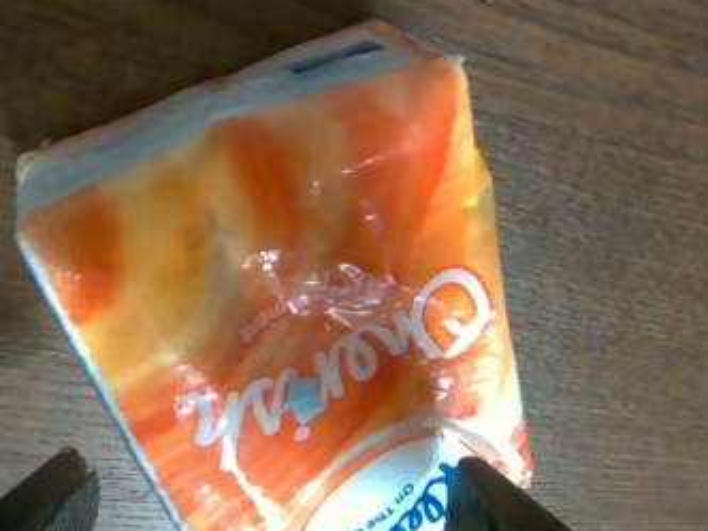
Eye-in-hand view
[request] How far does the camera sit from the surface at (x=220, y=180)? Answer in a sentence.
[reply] The camera is separated from the surface at (x=220, y=180) by 2.8 in.
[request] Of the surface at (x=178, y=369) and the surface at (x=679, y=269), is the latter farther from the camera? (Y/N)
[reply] Y.
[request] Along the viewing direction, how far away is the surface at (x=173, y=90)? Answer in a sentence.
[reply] Relative to the camera, the surface at (x=173, y=90) sits at a depth of 3.6 in.
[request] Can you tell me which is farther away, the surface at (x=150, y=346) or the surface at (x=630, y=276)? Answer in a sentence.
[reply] Given the surface at (x=150, y=346) and the surface at (x=630, y=276), the farther one from the lens is the surface at (x=630, y=276).
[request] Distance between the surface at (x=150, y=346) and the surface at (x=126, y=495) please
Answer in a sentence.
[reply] The actual distance between the surface at (x=150, y=346) and the surface at (x=126, y=495) is close to 2.3 in.
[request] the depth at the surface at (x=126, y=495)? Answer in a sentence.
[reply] Seen from the camera, the surface at (x=126, y=495) lies at a depth of 4.7 in.
